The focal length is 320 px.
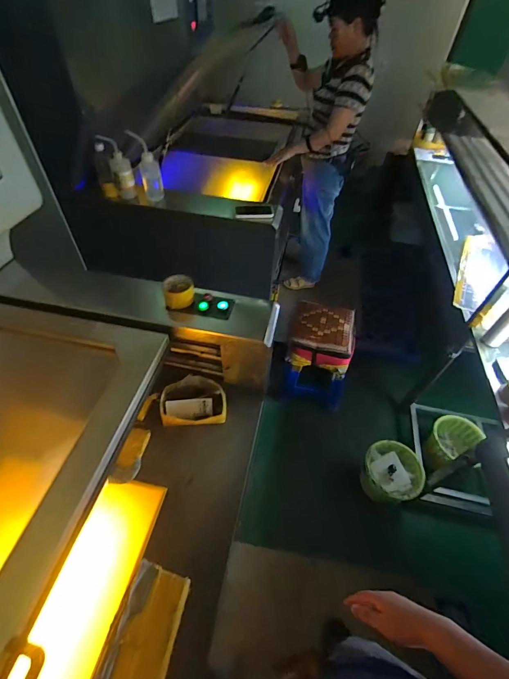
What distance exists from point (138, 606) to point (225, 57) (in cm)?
254.7

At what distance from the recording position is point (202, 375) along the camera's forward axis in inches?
40.04

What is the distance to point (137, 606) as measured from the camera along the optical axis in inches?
27.03

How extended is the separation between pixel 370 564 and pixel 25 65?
96.80 inches

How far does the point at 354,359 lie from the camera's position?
2.524m

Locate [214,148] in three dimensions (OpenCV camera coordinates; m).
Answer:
(-0.299, -1.432, 2.390)

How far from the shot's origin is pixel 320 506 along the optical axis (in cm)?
193.3

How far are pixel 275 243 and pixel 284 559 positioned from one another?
1.243m

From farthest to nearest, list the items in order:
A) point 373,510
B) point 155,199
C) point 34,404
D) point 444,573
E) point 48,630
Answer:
point 373,510 > point 444,573 > point 155,199 > point 34,404 > point 48,630

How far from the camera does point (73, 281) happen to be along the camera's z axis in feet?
5.242

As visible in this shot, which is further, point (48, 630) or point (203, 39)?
point (203, 39)

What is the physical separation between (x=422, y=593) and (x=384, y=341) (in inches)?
56.41

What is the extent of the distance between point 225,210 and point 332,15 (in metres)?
0.991

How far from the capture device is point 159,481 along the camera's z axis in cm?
92.3

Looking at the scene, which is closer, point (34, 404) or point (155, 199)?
point (34, 404)

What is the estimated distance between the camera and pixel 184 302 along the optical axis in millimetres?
887

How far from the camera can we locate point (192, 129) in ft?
7.547

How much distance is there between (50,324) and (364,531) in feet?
5.703

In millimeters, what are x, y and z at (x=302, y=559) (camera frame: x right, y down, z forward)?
(189, 866, 1255)

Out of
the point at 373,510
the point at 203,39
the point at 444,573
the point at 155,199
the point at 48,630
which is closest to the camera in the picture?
the point at 48,630

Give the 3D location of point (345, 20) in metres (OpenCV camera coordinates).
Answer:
(0.374, -1.311, 1.310)

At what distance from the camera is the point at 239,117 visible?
7.229 feet

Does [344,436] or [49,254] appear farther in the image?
[344,436]
